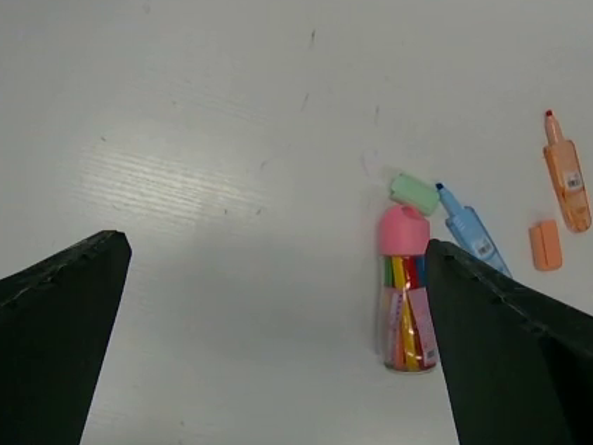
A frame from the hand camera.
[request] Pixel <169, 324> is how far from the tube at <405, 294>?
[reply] roughly 19.3 centimeters
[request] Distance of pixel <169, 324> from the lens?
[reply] roughly 45.6 centimeters
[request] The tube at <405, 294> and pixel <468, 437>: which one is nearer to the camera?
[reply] pixel <468, 437>
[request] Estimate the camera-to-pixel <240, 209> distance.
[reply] roughly 46.4 centimeters
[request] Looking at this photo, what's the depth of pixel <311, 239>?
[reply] roughly 47.2 centimeters
